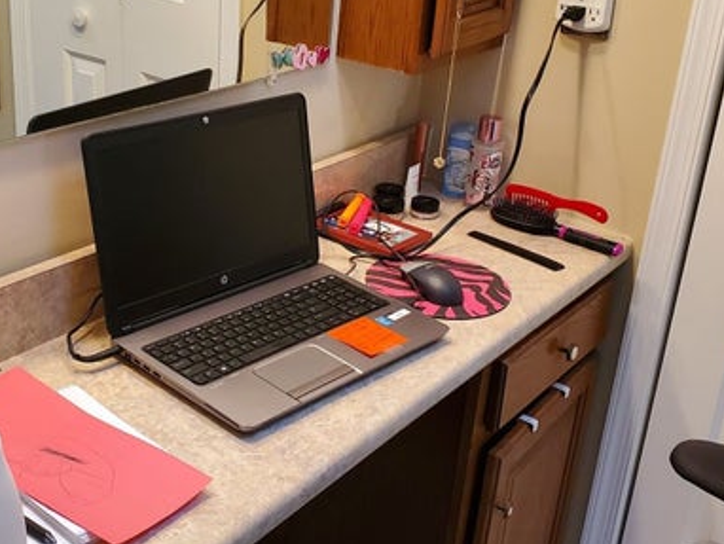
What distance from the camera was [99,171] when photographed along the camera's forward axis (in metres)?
1.22

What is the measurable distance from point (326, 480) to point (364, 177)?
2.74 ft

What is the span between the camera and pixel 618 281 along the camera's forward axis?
1.84m

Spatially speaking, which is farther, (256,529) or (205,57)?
(205,57)

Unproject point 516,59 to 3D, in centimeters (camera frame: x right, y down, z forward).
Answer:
(29, -40, 184)

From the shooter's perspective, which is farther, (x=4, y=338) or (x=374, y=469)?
(x=374, y=469)

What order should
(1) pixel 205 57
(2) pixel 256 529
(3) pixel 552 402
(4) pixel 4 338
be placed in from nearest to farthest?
(2) pixel 256 529 < (4) pixel 4 338 < (1) pixel 205 57 < (3) pixel 552 402

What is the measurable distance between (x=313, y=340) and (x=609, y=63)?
793 millimetres

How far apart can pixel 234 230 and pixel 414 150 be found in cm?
61

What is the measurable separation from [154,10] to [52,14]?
180 millimetres

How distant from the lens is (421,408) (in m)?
1.26

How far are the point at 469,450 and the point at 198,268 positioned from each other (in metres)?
0.51

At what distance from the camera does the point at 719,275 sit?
5.71 feet

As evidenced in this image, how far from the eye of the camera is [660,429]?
1.89 metres

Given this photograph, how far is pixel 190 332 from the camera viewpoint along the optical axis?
1.29 m

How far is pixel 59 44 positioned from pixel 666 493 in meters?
1.39

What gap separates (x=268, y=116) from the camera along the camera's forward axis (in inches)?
57.6

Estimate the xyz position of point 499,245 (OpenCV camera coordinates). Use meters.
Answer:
(0.24, -0.05, 1.72)

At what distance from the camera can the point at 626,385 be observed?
188cm

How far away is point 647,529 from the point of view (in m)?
1.97

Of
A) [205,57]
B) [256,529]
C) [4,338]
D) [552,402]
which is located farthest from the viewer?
[552,402]

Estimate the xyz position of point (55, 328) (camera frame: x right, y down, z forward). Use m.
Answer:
(-0.41, 0.08, 1.29)
